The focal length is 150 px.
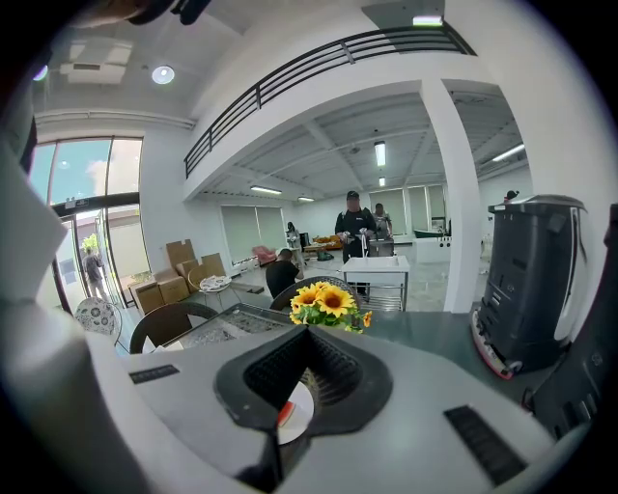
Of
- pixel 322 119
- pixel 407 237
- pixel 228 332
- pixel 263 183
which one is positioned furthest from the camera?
pixel 407 237

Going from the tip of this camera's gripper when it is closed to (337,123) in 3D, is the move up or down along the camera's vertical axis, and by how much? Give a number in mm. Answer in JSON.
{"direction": "up", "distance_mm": 1973}

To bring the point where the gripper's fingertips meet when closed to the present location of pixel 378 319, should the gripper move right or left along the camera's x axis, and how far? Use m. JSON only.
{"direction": "right", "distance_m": 0.615}

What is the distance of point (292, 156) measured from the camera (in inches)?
102.92

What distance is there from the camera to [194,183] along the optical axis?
7.940 ft

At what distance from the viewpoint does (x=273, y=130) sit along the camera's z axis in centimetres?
142.0

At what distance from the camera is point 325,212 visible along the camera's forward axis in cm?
567.6

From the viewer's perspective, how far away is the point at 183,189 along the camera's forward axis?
9.042 feet

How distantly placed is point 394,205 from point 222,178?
536.8 centimetres

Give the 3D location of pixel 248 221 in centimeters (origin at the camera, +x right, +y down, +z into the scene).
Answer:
(-223.3, -113.7, 490.4)

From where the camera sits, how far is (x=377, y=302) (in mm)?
1800

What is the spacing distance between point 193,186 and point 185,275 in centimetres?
189.7

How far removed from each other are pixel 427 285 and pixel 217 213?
540.9 centimetres

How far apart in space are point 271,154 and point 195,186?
1735mm

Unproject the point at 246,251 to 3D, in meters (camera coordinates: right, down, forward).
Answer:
(-2.255, -0.064, 4.848)

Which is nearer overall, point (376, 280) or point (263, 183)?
point (376, 280)

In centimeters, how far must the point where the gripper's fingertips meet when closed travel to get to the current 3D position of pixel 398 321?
137.2

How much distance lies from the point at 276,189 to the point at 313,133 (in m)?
2.396

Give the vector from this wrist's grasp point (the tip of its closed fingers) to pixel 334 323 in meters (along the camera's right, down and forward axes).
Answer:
(0.058, 0.102, 0.193)

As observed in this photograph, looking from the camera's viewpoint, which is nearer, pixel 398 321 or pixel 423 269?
pixel 398 321

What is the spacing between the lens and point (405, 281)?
1.180 m

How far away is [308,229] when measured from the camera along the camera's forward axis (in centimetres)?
615.8

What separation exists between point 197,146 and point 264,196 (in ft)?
9.508

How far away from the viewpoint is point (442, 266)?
259.6cm

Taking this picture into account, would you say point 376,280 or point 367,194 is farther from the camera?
point 367,194

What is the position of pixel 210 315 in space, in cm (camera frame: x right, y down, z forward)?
(-60.0, 37.3, 72.4)

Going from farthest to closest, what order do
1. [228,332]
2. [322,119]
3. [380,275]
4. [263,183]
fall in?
[263,183] → [322,119] → [380,275] → [228,332]
